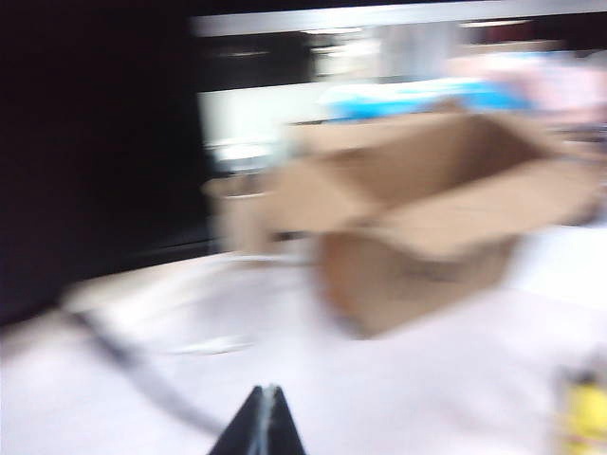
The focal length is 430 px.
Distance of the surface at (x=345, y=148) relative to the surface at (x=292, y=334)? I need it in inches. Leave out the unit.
6.8
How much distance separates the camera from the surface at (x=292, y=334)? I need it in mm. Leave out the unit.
380
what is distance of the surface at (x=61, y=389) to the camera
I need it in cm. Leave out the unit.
33.4
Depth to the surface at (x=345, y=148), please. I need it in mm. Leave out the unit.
384
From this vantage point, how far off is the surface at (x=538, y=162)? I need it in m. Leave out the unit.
0.350
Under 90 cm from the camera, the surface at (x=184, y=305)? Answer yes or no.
Yes
